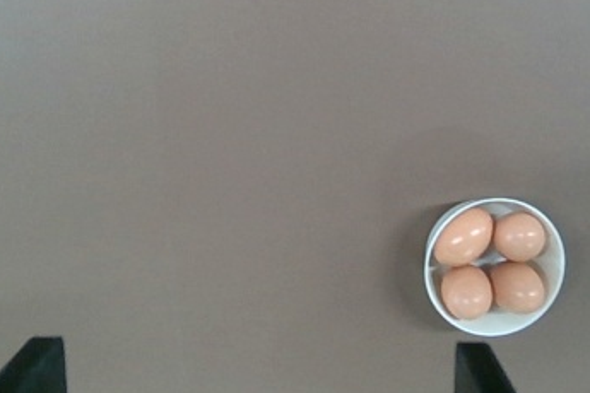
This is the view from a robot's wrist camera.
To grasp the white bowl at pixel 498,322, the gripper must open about 11.7 cm.
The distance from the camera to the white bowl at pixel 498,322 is 55.6 cm.
